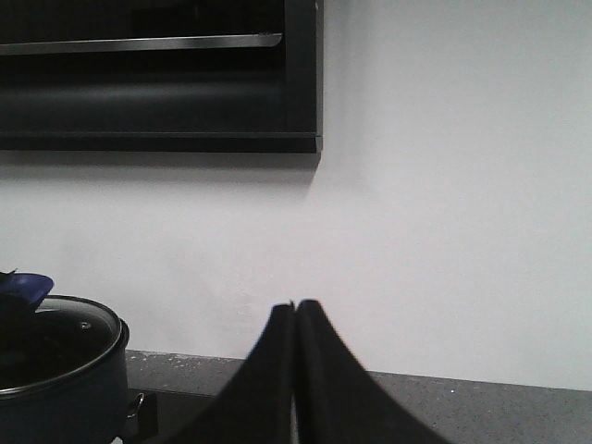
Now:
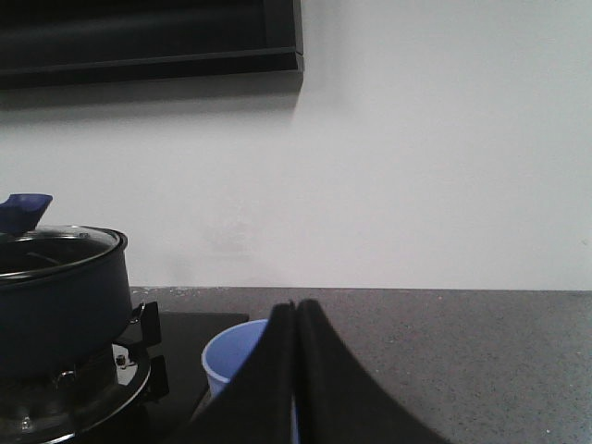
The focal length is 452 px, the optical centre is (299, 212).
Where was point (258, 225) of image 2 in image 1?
[265, 297]
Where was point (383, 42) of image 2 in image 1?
[404, 126]
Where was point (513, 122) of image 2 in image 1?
[535, 215]
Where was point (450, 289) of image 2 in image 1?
[462, 380]
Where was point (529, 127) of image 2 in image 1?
[551, 221]
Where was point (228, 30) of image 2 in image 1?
[249, 106]
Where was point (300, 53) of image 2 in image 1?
[319, 135]
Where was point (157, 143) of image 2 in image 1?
[167, 208]
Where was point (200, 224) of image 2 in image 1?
[205, 292]
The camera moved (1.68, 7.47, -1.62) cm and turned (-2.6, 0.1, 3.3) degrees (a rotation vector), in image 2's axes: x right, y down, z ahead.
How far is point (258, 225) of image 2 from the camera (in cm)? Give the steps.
In image 1: (265, 297)
Lens distortion: small
With the camera's turn undone = (265, 297) rotated by (2.6, -0.1, -3.3) degrees = (269, 278)
Shift in y = 278 − 225 = 53 px
Pixels from centre = 278 − 212 = 66 px
Depth = (focal length × move down − pixels from centre × move ahead) / shift = (452 × 7.47 − 66 × (-1.62)) / 53 = (3376.44 − (-106.92)) / 53 = 3483.36 / 53 = 65.7 cm
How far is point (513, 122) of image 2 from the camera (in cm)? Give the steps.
In image 1: (535, 215)
Lens distortion: small
With the camera's turn undone = (535, 215) rotated by (2.6, -0.1, -3.3) degrees = (534, 181)
Shift in y = 181 − 122 = 59 px
Pixels from centre = 181 − 212 = -31 px
Depth = (focal length × move down − pixels from centre × move ahead) / shift = (452 × 7.47 − (-31) × (-1.62)) / 59 = (3376.44 − 50.22) / 59 = 3326.22 / 59 = 56.4 cm
